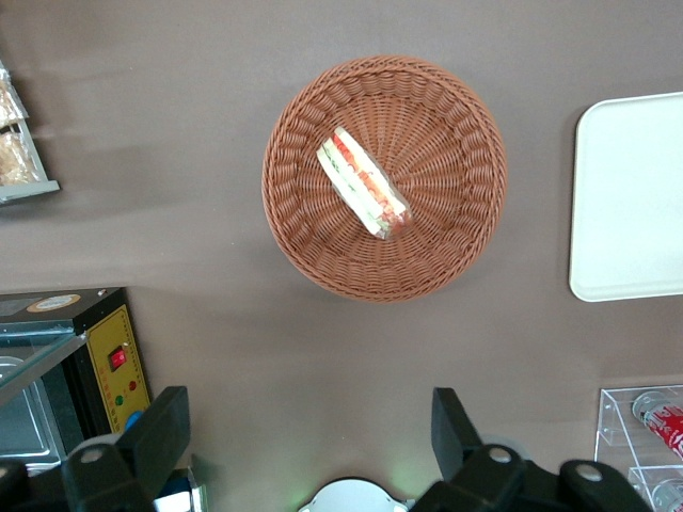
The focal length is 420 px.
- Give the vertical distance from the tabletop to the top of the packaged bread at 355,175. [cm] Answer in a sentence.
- The top of the packaged bread at 355,175 is 13 cm above the tabletop.
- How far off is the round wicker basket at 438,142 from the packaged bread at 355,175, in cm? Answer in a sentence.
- From the packaged bread at 355,175 to the round wicker basket at 438,142 it is 13 cm.
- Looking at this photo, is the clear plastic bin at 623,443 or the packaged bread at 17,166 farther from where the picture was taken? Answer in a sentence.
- Checking the clear plastic bin at 623,443 against the packaged bread at 17,166, the farther from the camera turns out to be the clear plastic bin.
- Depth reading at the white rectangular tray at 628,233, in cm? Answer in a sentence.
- In this image, the depth of the white rectangular tray at 628,233 is roughly 56 cm.
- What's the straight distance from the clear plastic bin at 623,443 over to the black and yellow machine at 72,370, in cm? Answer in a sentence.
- The distance of the clear plastic bin at 623,443 from the black and yellow machine at 72,370 is about 80 cm.
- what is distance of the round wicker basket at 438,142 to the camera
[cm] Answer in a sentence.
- The depth of the round wicker basket at 438,142 is 53 cm.
